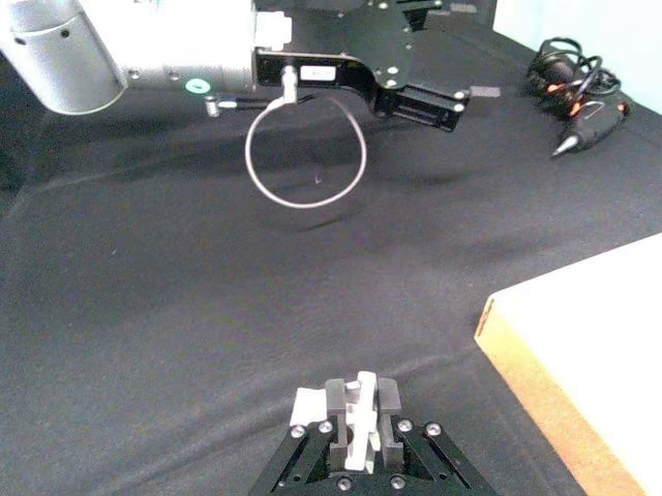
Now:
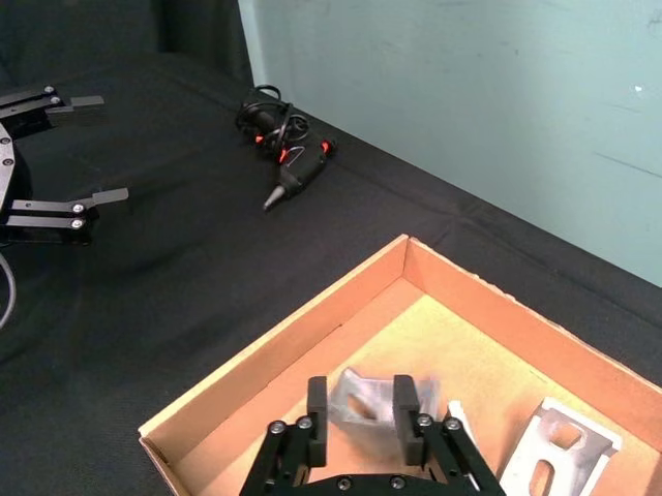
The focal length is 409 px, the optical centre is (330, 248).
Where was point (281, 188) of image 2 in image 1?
[576, 138]
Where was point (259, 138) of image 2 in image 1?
[553, 88]
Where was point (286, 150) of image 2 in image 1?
[579, 104]
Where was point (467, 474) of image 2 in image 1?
on the gripper
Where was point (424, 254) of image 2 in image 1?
out of view
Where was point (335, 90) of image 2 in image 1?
hidden
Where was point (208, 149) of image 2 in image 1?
hidden
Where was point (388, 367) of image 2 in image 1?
out of view
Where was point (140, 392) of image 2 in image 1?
[445, 278]
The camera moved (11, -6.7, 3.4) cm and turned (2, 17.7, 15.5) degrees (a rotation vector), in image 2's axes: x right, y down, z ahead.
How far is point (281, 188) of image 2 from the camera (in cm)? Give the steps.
Match in image 1: (576, 138)
Lens distortion: small
Without the rotation = (576, 138) rotated by (-2, -17.7, -15.5) degrees = (396, 126)
Parallax in x = 396 - 281 = 115 px
Pixels from centre = 396 - 330 = 66 px
Depth = (focal length × move right - pixels from centre × move ahead) / parallax = (409 × 11 - 66 × 3.4) / 115 = (4499 - 224.4) / 115 = 4274.6 / 115 = 37.2 cm
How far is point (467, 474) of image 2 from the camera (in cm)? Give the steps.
Match in image 1: it moves with the camera, so can't triangulate
Estimated depth ≈ 11.7 cm
